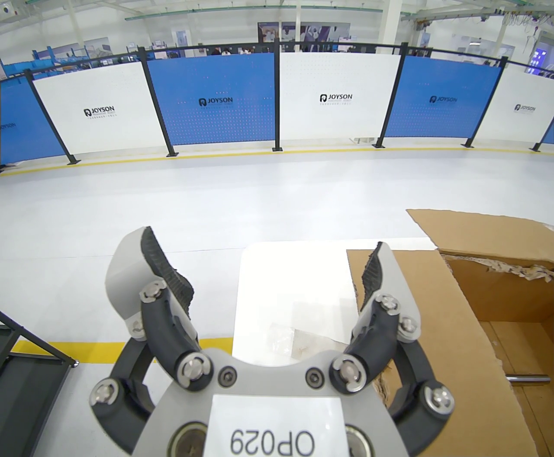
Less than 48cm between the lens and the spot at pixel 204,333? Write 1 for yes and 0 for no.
0

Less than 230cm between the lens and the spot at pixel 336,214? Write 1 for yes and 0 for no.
1

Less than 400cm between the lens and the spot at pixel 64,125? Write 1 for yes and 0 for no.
1

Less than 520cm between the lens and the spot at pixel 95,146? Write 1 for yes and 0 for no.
1

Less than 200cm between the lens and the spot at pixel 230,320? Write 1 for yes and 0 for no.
1

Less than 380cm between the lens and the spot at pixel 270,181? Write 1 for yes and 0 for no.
1

